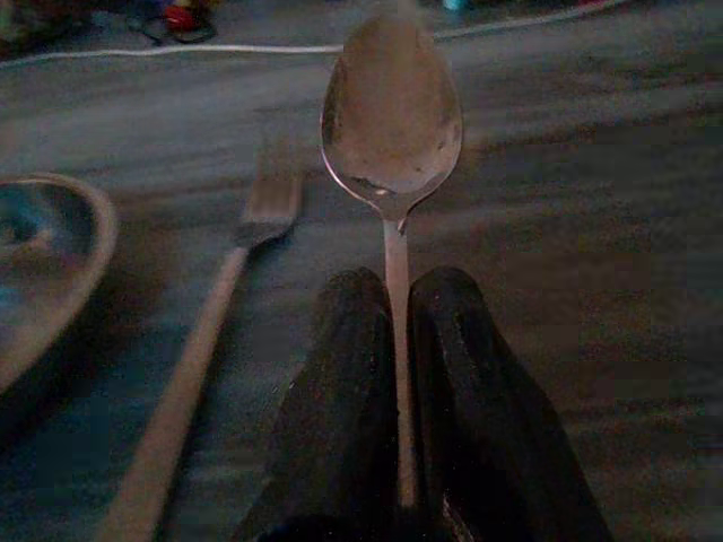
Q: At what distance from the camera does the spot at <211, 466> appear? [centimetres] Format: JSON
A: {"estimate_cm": 10.4}
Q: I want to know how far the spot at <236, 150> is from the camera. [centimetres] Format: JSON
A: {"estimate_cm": 20.9}
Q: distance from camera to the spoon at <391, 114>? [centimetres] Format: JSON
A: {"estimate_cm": 13.0}
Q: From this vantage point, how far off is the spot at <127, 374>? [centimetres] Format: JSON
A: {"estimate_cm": 12.6}
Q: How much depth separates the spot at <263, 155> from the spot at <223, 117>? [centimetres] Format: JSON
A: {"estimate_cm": 4.1}
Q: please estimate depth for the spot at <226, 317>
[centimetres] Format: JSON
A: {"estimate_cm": 13.5}
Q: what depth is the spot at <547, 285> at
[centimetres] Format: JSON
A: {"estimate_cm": 13.0}
